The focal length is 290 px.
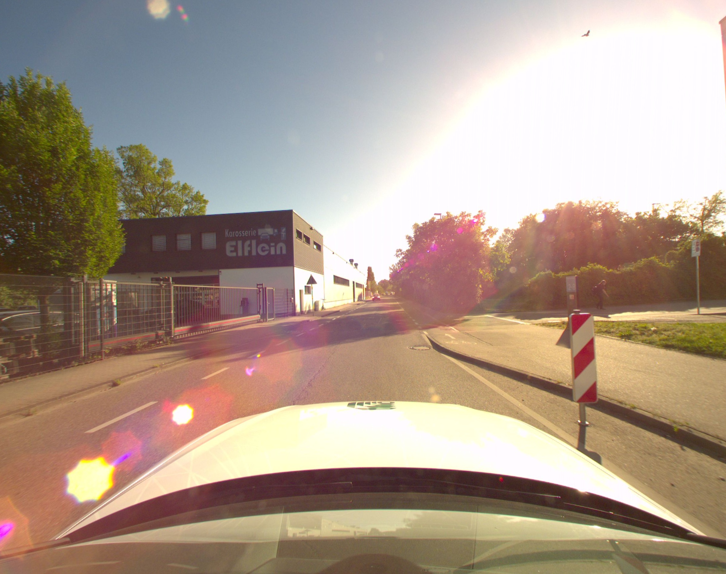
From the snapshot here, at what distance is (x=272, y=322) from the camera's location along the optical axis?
17484 millimetres

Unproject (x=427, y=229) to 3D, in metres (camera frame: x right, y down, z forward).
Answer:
(5.47, -4.76, 24.52)

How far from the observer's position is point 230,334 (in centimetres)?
1244

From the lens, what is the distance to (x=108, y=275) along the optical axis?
329 inches

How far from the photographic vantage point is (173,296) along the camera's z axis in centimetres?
1016

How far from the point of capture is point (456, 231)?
23.7m

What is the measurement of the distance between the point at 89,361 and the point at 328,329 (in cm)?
828

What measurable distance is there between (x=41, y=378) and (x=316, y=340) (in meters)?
6.59

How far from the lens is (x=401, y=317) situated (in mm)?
19653

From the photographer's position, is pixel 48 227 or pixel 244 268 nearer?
pixel 48 227

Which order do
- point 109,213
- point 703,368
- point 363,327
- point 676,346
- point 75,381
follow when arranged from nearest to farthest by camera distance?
point 703,368, point 75,381, point 676,346, point 109,213, point 363,327

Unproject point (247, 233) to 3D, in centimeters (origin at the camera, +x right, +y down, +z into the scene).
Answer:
(-909, -421, 2320)

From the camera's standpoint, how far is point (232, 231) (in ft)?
76.7

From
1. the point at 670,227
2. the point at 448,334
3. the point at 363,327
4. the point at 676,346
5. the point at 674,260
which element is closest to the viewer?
the point at 676,346

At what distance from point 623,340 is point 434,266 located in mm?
16865

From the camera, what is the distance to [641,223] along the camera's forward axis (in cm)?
3628

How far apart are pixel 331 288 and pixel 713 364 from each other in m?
33.4

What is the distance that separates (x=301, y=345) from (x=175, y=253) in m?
19.9

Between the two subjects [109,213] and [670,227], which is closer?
[109,213]

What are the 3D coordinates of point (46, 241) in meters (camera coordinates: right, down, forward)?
(-6.99, -1.00, 6.56)

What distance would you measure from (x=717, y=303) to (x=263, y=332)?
984 inches

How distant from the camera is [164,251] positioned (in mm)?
24004

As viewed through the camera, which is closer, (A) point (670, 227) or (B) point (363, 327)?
(B) point (363, 327)
